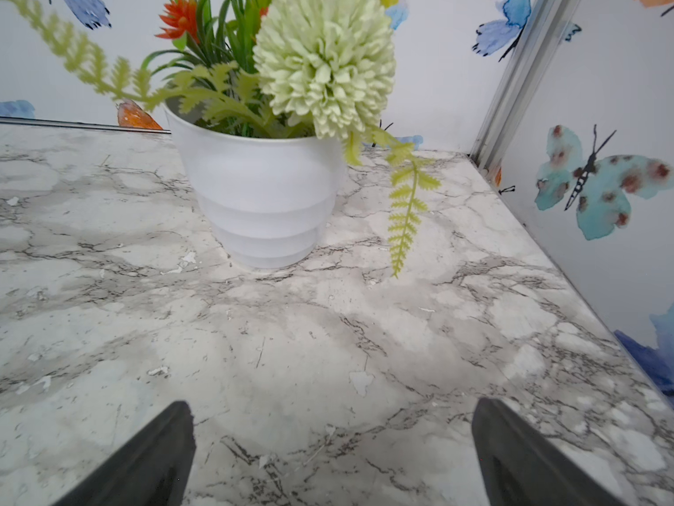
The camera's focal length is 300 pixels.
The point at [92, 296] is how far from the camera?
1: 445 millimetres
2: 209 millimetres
2
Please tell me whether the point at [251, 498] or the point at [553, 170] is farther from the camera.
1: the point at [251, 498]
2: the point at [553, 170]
2
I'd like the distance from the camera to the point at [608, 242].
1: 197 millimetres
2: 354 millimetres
2
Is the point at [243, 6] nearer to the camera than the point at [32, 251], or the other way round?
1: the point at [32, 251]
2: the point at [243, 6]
2
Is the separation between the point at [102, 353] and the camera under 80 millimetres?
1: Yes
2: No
2
